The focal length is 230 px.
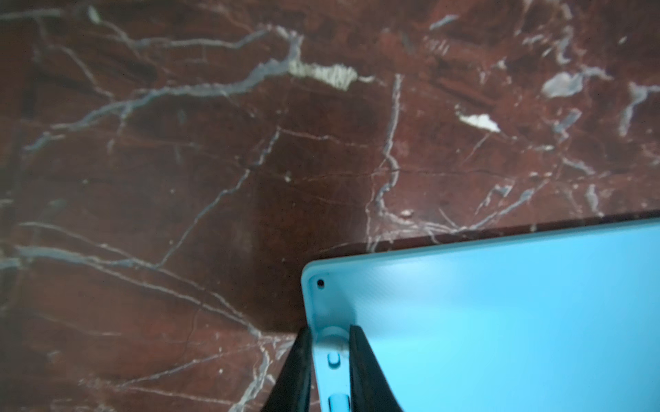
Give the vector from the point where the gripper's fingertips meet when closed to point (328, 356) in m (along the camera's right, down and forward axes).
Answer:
(-0.001, 0.010, 0.004)

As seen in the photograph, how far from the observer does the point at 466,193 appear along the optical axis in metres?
0.085

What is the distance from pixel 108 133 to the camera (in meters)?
0.073

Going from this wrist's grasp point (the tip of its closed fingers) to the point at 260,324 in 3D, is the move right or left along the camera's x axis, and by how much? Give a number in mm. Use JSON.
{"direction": "left", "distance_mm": 30}

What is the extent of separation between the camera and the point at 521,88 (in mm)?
75

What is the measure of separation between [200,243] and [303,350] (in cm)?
5.2

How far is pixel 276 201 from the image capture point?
8.3 centimetres

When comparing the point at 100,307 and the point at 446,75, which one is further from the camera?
the point at 100,307

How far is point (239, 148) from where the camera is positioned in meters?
0.077

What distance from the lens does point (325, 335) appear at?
9.7cm

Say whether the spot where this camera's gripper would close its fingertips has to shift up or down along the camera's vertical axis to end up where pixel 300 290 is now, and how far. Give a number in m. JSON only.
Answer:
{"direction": "up", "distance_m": 0.018}

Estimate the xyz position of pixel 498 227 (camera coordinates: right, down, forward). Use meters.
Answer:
(0.066, 0.008, 0.090)

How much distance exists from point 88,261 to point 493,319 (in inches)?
6.43

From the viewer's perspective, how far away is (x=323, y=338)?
0.318 ft

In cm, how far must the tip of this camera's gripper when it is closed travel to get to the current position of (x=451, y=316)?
5.2

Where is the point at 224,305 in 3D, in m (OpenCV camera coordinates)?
(-0.043, 0.039, 0.095)

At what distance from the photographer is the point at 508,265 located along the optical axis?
93 mm

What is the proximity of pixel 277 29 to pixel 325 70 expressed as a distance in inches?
0.67

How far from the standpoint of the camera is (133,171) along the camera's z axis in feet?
0.253

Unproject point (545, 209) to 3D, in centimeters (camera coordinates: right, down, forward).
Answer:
(8.3, 0.2, 8.9)

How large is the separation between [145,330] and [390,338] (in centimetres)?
10.4

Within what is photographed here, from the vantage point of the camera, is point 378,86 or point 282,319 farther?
point 282,319

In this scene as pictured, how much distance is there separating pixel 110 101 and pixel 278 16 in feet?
0.185

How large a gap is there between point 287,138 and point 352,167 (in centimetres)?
2.4

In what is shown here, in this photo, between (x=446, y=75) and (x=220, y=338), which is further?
(x=220, y=338)
